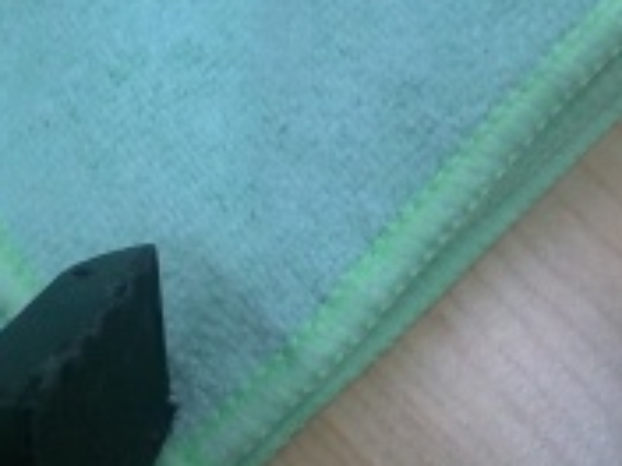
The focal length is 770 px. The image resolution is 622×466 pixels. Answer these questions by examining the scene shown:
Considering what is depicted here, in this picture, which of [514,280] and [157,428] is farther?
[514,280]

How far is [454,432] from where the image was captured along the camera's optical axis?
108 mm

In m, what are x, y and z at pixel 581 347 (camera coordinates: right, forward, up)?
(0.040, 0.111, -0.017)

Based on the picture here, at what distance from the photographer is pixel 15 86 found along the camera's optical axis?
124 mm

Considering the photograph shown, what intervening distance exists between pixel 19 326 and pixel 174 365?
2.3 centimetres

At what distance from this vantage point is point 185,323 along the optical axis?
0.313 ft

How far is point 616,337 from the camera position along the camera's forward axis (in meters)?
0.110

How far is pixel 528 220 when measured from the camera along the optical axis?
12.1 cm

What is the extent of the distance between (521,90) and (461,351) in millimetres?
39

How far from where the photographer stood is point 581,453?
10.4 cm

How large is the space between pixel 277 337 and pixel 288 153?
0.024 m

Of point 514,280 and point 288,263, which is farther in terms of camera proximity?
point 514,280

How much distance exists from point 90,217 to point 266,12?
3.7 centimetres

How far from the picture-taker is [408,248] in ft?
0.345

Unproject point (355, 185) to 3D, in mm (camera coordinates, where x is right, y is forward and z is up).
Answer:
(6, 105, 6)

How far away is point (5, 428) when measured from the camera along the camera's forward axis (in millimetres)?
62

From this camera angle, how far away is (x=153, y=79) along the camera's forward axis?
0.359ft

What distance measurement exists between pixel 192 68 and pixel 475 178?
0.137ft

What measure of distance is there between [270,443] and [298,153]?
0.039m

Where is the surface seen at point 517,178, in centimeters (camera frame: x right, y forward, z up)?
(3.0, 10.8, 0.8)
